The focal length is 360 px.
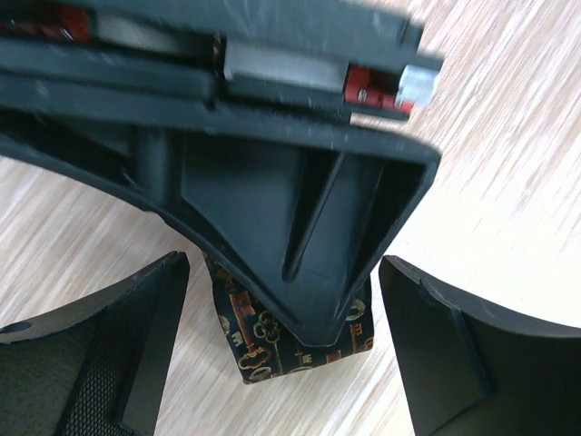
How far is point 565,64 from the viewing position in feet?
0.635

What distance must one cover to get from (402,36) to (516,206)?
0.498ft

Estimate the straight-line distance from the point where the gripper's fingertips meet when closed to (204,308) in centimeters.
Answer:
4.8

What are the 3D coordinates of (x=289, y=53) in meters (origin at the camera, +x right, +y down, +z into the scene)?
(0.000, -0.036, 0.077)

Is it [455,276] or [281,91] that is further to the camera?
[455,276]

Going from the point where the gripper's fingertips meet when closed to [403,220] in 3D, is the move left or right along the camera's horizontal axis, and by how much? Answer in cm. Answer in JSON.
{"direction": "right", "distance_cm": 3.3}

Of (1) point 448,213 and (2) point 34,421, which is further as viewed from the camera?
(1) point 448,213

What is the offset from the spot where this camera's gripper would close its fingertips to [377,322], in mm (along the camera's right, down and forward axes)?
(46, 32, 26)

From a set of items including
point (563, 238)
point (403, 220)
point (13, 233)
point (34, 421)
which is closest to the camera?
point (34, 421)

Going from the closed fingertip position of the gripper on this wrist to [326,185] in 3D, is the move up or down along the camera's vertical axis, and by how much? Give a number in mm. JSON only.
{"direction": "up", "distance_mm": 27}

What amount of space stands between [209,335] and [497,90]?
0.195m

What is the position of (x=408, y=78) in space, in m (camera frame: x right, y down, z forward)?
(0.025, -0.030, 0.076)

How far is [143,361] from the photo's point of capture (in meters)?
0.104

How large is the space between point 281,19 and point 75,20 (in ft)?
0.118

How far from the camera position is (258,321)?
0.411 ft

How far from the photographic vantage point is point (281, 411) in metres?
0.169

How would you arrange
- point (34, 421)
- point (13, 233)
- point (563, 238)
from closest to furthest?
1. point (34, 421)
2. point (13, 233)
3. point (563, 238)

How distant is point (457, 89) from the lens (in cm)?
18.7

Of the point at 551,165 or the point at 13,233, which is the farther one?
the point at 551,165

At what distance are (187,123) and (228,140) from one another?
19 millimetres

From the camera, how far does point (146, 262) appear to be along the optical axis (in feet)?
0.549

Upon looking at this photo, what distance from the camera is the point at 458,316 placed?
84mm

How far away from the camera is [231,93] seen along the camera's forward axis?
7.5 centimetres

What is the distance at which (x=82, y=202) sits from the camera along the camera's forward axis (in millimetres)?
166

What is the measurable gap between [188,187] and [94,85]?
0.032 metres

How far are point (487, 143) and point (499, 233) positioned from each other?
0.048 m

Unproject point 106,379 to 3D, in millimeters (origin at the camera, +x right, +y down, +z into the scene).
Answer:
(-44, 38, 83)
